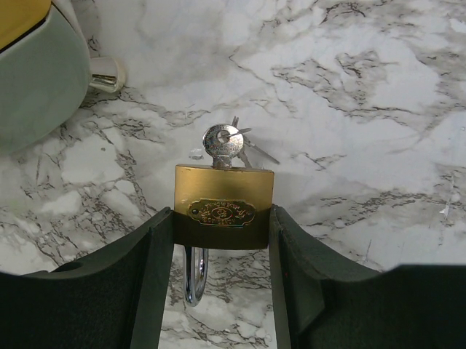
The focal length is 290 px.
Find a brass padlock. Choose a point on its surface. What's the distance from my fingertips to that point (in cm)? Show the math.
Where the fingertips would meet: pixel (221, 213), depth ≈ 14.9 cm
Brass padlock: pixel (222, 200), depth ≈ 13.4 cm
Ahead = object depth - fingertip depth = 13.4 - 14.9 = -1.5 cm
Right of the fingertips ≈ 0.1 cm
Down from the fingertips ≈ -0.8 cm
Total distance = sqrt(ahead^2 + right^2 + down^2) = sqrt((-1.5)^2 + 0.1^2 + (-0.8)^2) = 1.7 cm
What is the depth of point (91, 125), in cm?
22.7
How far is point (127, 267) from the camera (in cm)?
7.7
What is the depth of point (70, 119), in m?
0.23
